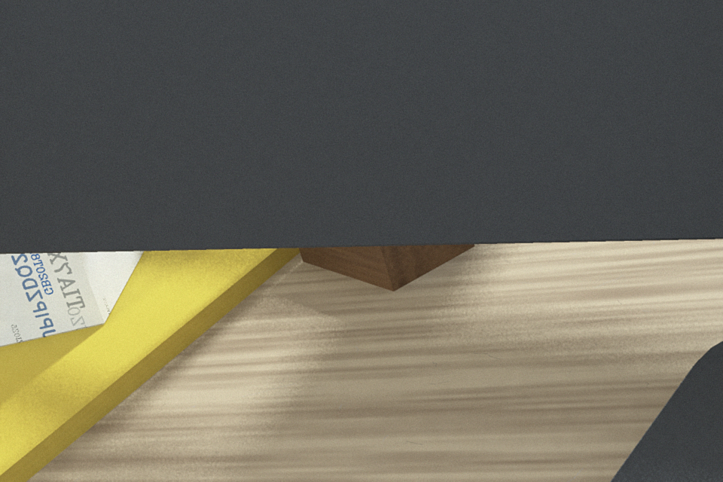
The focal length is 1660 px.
From the camera's viewpoint, is the surface at (561, 363) closer in than the surface at (246, 42)? Reply YES or NO.

NO

What's the camera depth reading for the surface at (433, 44)? (in m)

about 0.374m

If I'm looking through this camera, how far away is the surface at (667, 58)? (in m)

about 0.345m

Tell me the distance between the surface at (640, 230) and the surface at (305, 101). (in m)

about 0.088m

Camera distance of the surface at (305, 101)? (in m)

about 0.402m

Give the depth of the surface at (640, 230) relative to the camera. (in m)

about 0.368m

What's the depth to the surface at (341, 221)? (in m)

about 0.413m

